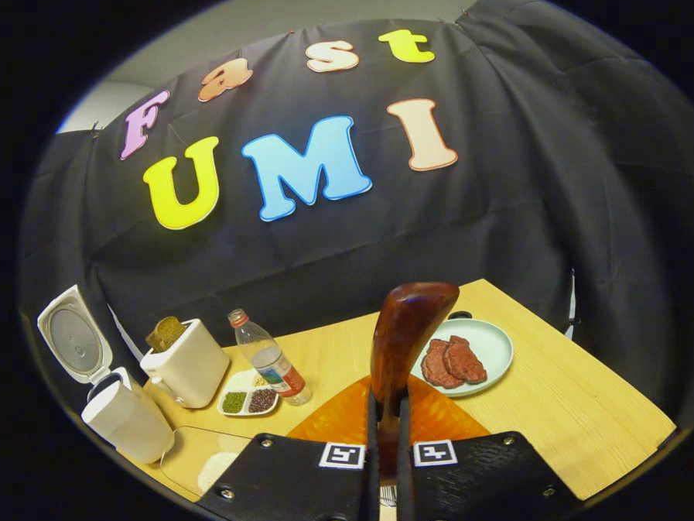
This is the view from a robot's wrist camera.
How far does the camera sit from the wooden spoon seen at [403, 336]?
Approximately 8.8 centimetres
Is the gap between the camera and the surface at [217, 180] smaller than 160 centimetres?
Yes
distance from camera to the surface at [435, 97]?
Approximately 63.4 centimetres
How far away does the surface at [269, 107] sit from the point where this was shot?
Approximately 66.8 centimetres
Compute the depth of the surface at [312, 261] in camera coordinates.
Approximately 77.8 centimetres
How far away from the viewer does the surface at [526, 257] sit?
Approximately 64.5 centimetres
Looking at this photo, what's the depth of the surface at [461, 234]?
Approximately 72.0 centimetres
